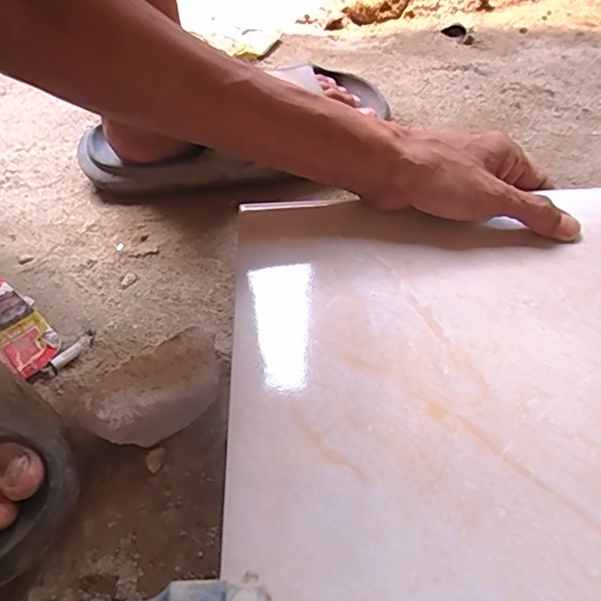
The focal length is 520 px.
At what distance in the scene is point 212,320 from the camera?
0.428m

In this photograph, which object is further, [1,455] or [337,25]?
[337,25]

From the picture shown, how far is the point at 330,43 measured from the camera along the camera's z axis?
70.4cm

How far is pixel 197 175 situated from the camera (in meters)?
0.506

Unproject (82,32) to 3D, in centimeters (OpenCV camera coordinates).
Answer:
(-12.8, -15.7, 30.6)

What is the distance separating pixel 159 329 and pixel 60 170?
9.55 inches

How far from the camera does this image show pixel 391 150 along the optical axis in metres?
0.337

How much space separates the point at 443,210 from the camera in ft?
1.153

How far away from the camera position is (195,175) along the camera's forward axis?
50.6 cm

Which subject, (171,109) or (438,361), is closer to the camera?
(438,361)

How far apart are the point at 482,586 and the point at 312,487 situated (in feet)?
0.292

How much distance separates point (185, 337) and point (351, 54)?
1.553 feet

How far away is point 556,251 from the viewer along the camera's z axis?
35.7 centimetres

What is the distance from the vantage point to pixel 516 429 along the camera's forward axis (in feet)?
0.907

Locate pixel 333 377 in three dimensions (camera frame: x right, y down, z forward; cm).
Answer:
(1.9, 4.5, 29.9)

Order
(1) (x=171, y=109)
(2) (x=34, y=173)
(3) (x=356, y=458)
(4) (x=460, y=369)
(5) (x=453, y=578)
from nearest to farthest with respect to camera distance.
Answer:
1. (5) (x=453, y=578)
2. (3) (x=356, y=458)
3. (4) (x=460, y=369)
4. (1) (x=171, y=109)
5. (2) (x=34, y=173)

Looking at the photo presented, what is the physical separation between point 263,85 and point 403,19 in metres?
0.491

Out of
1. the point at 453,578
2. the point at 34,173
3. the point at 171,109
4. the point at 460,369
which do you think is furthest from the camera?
the point at 34,173

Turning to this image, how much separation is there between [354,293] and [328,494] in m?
0.130

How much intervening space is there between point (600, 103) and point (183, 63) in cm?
50.6

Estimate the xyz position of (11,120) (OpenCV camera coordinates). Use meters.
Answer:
(-0.334, -0.208, 0.602)

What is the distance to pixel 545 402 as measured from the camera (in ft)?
0.937

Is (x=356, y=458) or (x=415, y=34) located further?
(x=415, y=34)
